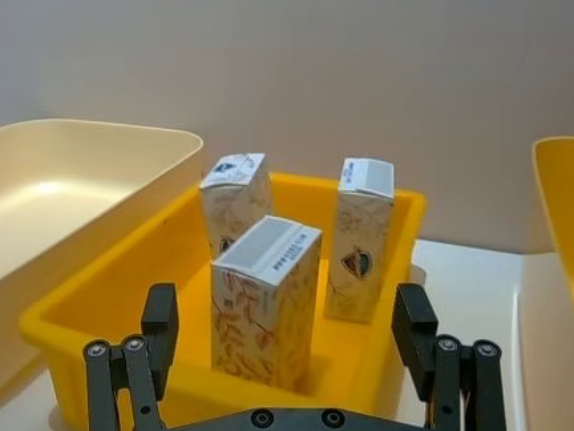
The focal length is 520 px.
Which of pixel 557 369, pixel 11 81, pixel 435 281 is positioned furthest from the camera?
pixel 11 81

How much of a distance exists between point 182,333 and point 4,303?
120mm

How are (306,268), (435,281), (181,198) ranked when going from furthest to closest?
1. (435,281)
2. (181,198)
3. (306,268)

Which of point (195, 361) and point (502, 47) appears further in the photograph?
point (502, 47)

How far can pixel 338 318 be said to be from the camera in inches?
14.64

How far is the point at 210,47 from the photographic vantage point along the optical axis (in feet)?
1.591

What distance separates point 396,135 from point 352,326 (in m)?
0.183

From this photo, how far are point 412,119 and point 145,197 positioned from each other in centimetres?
23.4

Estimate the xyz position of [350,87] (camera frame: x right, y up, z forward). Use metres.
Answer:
(0.055, 0.113, 0.458)

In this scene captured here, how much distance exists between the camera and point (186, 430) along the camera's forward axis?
11.9cm

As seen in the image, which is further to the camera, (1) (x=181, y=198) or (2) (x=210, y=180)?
(1) (x=181, y=198)

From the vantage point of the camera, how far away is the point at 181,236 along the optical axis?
39.3 centimetres

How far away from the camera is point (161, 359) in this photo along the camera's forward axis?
147 millimetres

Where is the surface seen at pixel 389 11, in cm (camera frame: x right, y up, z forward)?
(8.3, 16.5, 42.1)

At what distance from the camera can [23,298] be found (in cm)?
29.6

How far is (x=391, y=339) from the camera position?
256mm

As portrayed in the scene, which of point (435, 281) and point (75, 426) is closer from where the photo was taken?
point (75, 426)

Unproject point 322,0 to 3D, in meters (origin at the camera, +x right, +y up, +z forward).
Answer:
(0.029, 0.181, 0.435)

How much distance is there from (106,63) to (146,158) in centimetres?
10.8

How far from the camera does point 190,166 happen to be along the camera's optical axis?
1.541 ft

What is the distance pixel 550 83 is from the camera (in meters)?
0.407

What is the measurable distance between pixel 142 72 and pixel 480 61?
12.54 inches

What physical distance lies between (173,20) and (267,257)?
0.327 m
